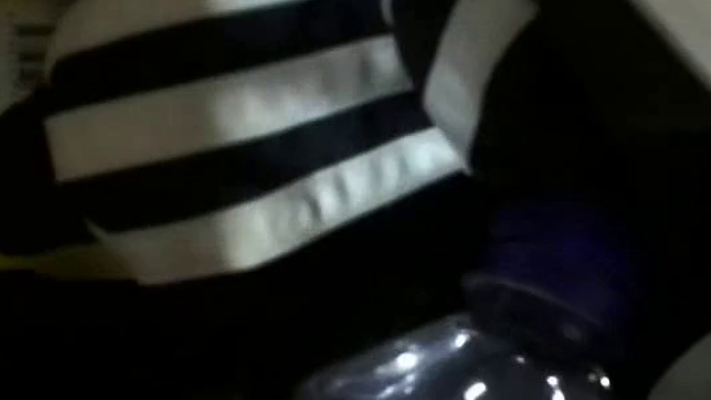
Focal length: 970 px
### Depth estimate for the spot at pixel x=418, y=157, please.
It's roughly 15.2 centimetres from the lens.

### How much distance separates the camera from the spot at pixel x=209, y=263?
The depth is 14.4 centimetres.

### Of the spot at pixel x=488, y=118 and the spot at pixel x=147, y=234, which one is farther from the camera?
It would be the spot at pixel x=147, y=234.

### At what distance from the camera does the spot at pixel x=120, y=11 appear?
Close to 14.3 centimetres.

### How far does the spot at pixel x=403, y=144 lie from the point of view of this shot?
I'd estimate 15.1 centimetres.

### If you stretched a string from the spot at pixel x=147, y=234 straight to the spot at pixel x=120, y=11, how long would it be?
They're about 3.3 centimetres apart.

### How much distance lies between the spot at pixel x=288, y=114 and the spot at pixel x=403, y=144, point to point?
approx 1.9 centimetres

